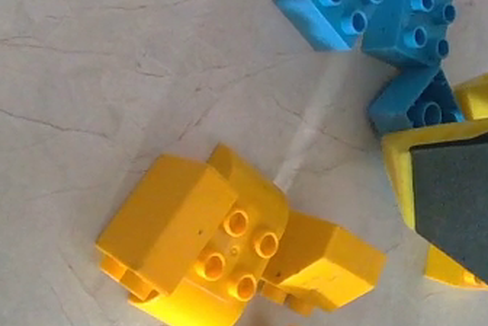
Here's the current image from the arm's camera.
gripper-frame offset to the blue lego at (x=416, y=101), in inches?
Move the gripper 3.5in right, 1.6in down and 6.1in forward.

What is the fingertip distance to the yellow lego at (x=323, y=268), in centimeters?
Around 12.1cm, I'd say.

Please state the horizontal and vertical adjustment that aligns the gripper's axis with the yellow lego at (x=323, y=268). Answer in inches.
Shift 1.6in right and 2.9in down.

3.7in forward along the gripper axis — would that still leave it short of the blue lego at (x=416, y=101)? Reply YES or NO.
YES

